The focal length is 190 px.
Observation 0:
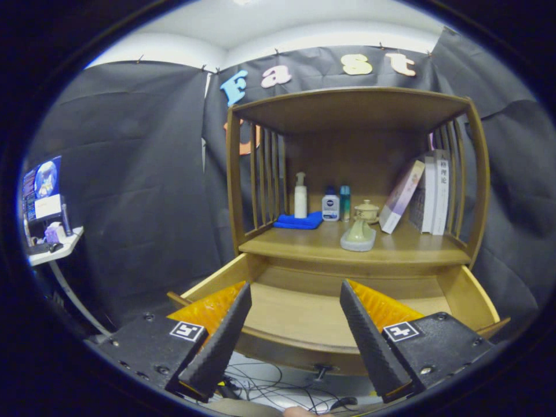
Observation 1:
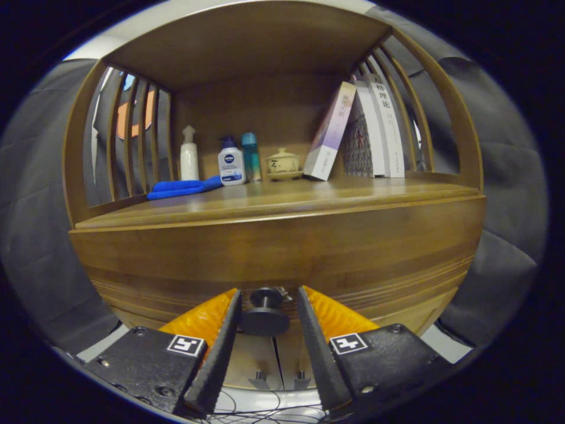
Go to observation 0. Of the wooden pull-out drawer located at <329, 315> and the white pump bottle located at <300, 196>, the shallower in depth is the wooden pull-out drawer.
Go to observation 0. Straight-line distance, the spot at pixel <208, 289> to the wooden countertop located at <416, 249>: 17.5 inches.
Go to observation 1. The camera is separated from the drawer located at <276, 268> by 5.3 inches.
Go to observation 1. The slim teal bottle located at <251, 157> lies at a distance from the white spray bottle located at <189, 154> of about 6.3 inches.
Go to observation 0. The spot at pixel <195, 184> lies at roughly 45.9 inches from the camera.
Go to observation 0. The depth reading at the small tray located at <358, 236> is 14.3 inches.
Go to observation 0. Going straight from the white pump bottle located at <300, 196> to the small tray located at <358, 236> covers 13.0 inches.
